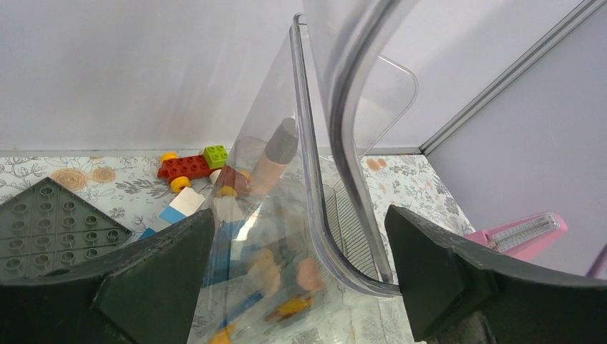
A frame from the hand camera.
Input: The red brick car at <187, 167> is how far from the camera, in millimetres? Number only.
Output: 480
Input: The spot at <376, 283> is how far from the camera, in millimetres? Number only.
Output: 139
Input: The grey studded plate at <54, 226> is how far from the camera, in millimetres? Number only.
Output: 363
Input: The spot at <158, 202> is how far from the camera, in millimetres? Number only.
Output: 451
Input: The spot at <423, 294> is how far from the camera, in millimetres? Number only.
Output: 104
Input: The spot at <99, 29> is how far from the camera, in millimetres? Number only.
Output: 328
